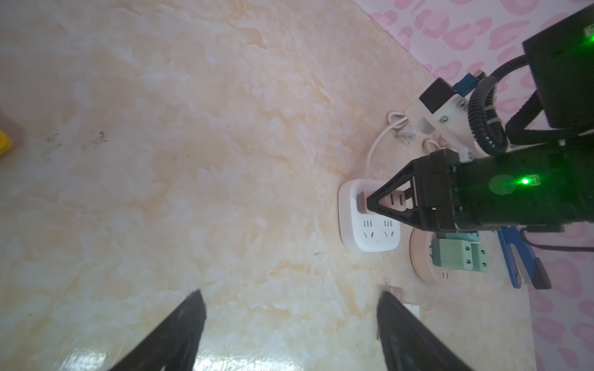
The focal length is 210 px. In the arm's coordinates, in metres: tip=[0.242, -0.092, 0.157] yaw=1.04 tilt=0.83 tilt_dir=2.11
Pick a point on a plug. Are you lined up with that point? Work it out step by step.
Plug: pixel (407, 133)
Spot straight below the gripper: (222, 267)
Offset right in the image ≈ 0.328 m
Offset up in the image ≈ 0.211 m
Image right, in the arm's axes = (cos(yaw), sin(yaw)) = (cos(1.04), sin(1.04)) = (0.506, 0.862)
Image up, in the arm's axes = (-sin(yaw), cos(yaw)) = (-0.862, 0.506)
Move = offset right × image right + offset up × image up = 0.328 × (0.506, 0.862) + 0.211 × (-0.862, 0.506) = (-0.016, 0.390) m
Target = tip + move = (0.242, -0.092) + (-0.016, 0.390) = (0.226, 0.298) m
Length of the move = √((-0.016)² + 0.390²) = 0.390 m
Lined up (within 0.02 m)? 0.390 ≥ 0.02, so no
